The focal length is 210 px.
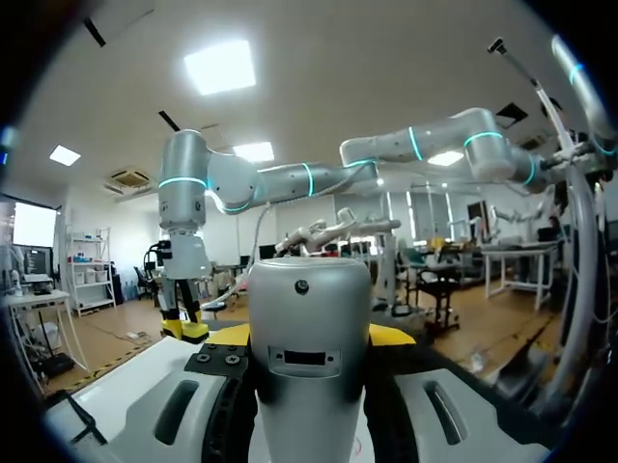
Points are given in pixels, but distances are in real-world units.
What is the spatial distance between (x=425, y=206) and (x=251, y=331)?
514.4 centimetres

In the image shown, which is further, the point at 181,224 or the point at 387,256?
the point at 387,256

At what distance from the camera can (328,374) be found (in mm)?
66

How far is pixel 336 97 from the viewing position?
6.297 ft

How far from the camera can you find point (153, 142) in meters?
1.984

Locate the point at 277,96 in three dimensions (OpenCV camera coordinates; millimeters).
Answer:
(-395, -1560, 1836)

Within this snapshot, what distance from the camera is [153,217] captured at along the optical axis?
426.5cm

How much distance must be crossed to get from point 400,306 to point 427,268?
48.7 centimetres

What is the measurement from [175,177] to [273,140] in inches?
112.61

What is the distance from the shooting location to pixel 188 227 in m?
0.314

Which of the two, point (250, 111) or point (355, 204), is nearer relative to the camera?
point (250, 111)

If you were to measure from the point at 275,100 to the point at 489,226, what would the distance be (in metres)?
5.333

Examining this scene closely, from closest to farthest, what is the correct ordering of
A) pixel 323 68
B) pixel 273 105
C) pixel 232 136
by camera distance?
1. pixel 323 68
2. pixel 273 105
3. pixel 232 136

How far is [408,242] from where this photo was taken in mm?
4545

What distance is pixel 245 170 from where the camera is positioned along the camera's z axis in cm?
38.4

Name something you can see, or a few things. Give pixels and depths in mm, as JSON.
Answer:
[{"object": "probe", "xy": [309, 333], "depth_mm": 67}]

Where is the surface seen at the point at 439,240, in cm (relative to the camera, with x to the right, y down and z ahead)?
(276.9, 4.9, 388.1)

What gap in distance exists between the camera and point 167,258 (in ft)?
0.922
